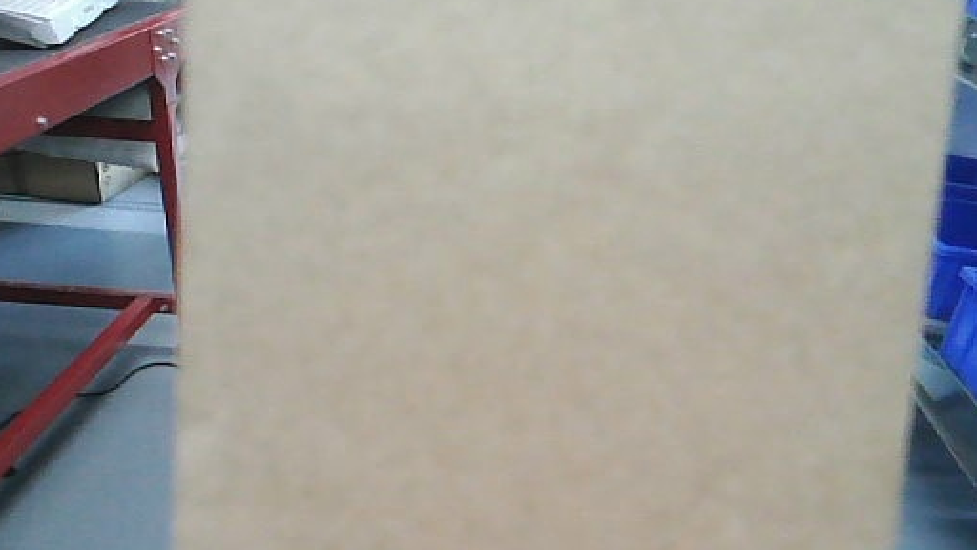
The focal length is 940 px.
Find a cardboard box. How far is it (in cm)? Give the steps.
Pixel: (556, 379)
Endpoints: (178, 388), (910, 407)
Size in pixels = √((910 − 178)² + (407 − 388)²) = 732 px
Actual size ≈ 5.2 cm
Depth = focal length × actual size / size in pixels = 940 × 5.2 / 732 = 6.7 cm
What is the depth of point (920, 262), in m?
0.068
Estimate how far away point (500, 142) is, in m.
0.067
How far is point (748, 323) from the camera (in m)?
0.068
